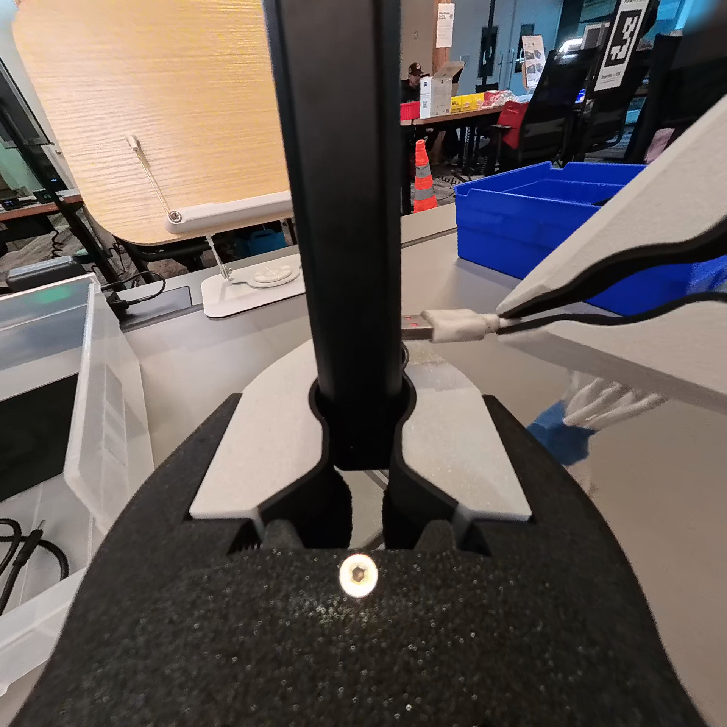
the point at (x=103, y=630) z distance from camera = 2 in
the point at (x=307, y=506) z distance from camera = 3 in
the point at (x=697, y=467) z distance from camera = 8 in
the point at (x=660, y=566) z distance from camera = 6 in
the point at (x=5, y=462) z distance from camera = 8 in
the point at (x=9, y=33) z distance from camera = 141 in
